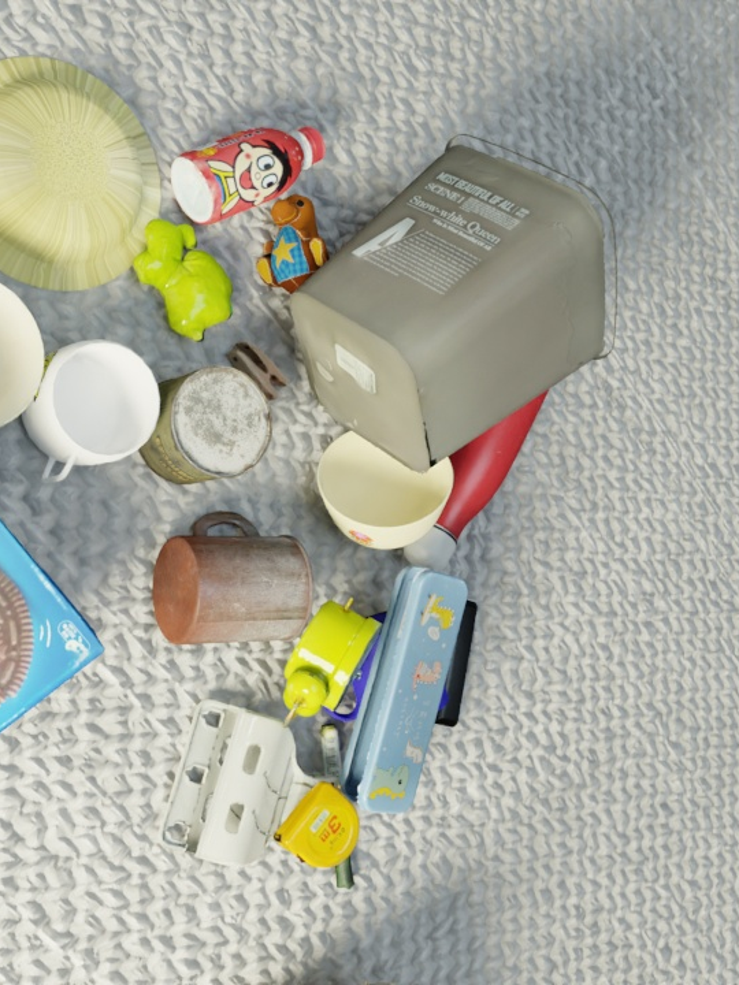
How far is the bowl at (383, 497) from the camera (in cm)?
111.8
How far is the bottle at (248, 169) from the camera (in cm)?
106.7
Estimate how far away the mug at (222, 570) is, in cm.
102.9
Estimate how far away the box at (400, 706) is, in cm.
105.5
